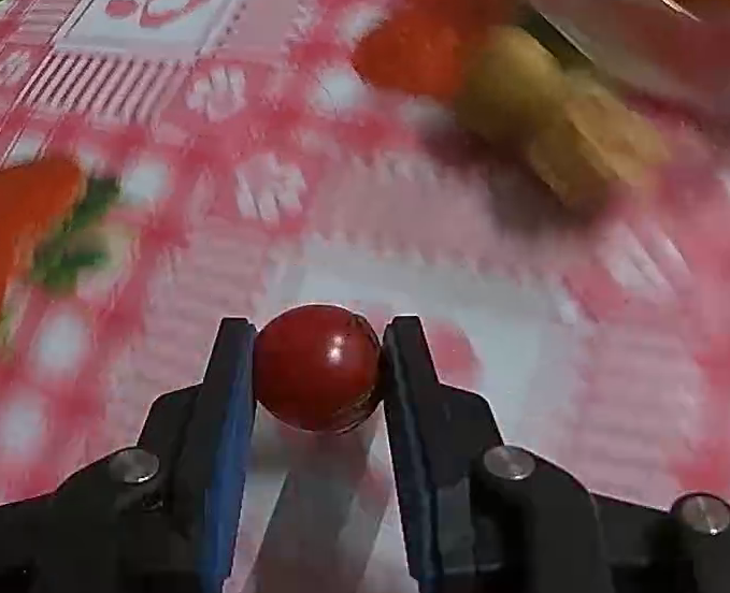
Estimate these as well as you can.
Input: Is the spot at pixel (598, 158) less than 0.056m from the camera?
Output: No.
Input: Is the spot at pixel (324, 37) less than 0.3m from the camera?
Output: Yes.
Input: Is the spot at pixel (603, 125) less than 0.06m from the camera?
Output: No.
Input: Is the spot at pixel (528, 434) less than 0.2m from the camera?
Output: Yes.
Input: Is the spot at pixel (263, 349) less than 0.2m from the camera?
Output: Yes.
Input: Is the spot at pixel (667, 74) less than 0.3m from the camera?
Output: Yes.
